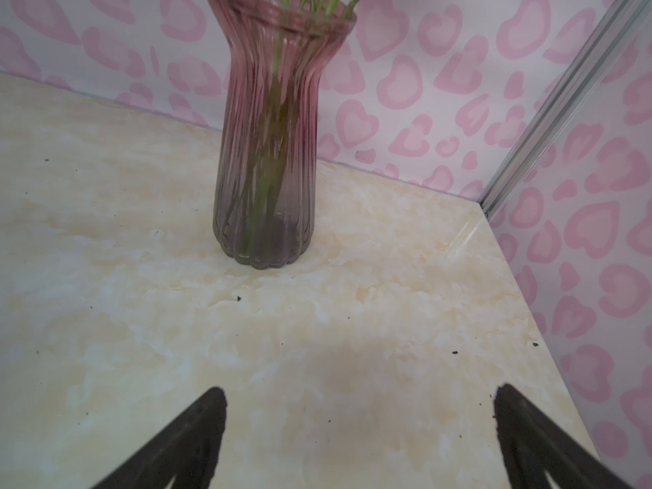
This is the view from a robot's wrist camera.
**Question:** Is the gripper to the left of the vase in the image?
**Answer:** no

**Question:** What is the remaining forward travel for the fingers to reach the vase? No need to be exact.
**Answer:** For the fingertips to be even with the vase, the arm must advance 13 cm.

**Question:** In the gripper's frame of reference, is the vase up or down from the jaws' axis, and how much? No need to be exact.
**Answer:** The TCP, moving up or down in the tool frame to center on the vase, needs to go 12 cm up.

